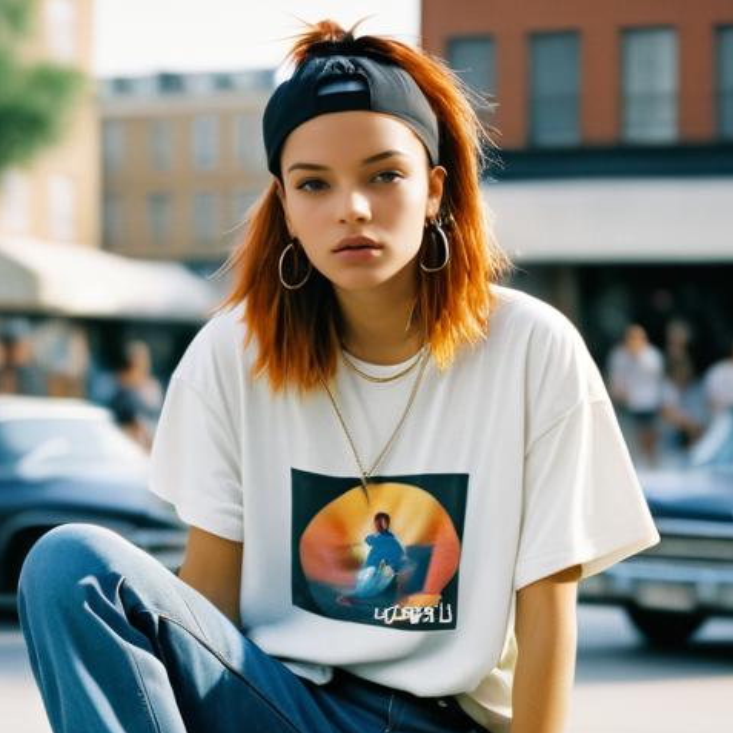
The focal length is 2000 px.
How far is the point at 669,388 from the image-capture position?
22.8 meters

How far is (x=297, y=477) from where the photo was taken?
10.7ft

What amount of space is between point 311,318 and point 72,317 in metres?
44.2

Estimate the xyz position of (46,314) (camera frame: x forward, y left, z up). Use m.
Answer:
(45.35, 7.22, 1.17)

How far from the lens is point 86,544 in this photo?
2.96 metres

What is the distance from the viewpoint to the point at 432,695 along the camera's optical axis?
3.09 meters

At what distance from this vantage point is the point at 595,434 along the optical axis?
310 centimetres

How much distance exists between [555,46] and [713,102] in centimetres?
308

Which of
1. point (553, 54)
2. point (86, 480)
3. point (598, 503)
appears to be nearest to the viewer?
point (598, 503)

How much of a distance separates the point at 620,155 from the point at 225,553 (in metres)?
33.0

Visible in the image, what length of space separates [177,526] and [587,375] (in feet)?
28.6

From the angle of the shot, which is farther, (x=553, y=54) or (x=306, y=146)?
(x=553, y=54)

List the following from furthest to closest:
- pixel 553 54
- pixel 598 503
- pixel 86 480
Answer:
1. pixel 553 54
2. pixel 86 480
3. pixel 598 503

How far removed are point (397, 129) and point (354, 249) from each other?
0.20m

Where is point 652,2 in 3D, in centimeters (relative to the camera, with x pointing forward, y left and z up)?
(3626, -508, 645)

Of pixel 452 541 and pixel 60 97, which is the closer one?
pixel 452 541

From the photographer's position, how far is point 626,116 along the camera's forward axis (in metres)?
36.0

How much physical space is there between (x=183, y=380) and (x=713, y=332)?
1306 inches

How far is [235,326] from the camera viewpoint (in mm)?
3324

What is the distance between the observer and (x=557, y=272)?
120 feet

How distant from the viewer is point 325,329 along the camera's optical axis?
3.28 m

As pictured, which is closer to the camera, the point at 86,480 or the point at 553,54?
the point at 86,480

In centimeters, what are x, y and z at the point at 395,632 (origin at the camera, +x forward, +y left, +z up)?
(313, -5, -42)
